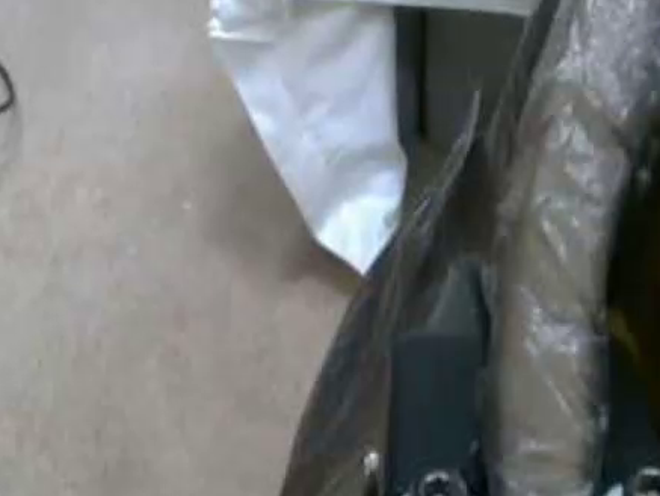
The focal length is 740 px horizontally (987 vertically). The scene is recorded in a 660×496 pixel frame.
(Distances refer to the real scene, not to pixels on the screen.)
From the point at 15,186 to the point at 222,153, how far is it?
0.215m

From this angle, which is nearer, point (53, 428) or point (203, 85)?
point (53, 428)

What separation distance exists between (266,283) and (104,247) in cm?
16.7

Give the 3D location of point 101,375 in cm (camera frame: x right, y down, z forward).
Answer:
(-19.4, 8.5, 66.5)

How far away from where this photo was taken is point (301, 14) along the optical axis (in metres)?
0.625

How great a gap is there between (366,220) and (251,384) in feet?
0.528

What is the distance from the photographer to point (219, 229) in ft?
2.551

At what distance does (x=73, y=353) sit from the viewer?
0.682 metres

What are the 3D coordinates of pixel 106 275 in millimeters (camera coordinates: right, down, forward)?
(-211, 22, 741)

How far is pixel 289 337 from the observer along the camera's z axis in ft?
2.237

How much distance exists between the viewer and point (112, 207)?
0.806m

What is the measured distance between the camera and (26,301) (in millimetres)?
724

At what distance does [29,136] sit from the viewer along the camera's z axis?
885 millimetres

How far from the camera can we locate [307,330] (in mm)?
690

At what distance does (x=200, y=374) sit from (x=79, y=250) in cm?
18.9

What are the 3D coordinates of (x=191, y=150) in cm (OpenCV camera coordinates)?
(-15.1, -8.0, 86.3)

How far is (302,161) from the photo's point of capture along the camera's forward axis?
66.4cm

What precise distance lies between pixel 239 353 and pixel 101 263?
172 mm

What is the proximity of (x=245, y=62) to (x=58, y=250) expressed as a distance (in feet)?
0.856
